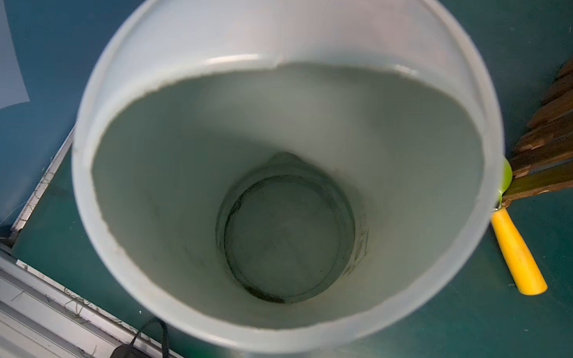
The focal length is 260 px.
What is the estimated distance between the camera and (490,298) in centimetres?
30.9

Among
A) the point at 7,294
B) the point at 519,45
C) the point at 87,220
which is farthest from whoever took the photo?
the point at 519,45

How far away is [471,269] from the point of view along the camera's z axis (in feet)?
1.026

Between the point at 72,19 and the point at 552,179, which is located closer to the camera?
the point at 552,179

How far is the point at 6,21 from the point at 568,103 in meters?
0.557

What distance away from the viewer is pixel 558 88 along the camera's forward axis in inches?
13.17

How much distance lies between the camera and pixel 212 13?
5.9 centimetres

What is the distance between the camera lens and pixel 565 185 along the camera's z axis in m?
0.236

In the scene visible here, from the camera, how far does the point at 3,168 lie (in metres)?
0.290

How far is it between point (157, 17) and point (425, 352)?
37.5cm

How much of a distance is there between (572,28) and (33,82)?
0.650m

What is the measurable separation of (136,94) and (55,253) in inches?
13.53

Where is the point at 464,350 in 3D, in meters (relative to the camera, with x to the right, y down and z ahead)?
(0.208, 0.189, 0.297)

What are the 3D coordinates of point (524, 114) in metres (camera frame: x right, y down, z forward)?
(0.297, -0.074, 0.350)

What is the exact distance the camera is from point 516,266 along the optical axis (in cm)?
29.9

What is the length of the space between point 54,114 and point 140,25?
0.349 meters

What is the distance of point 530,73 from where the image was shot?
1.180 feet

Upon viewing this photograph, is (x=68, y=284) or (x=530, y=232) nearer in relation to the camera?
(x=68, y=284)

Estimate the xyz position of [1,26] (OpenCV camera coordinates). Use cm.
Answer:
(-25.8, -12.9, 24.6)

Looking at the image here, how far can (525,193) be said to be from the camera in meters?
0.273

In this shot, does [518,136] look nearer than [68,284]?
No

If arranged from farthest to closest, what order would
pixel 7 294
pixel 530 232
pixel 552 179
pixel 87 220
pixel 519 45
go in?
pixel 519 45, pixel 530 232, pixel 7 294, pixel 552 179, pixel 87 220

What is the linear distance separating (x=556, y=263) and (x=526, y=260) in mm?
63
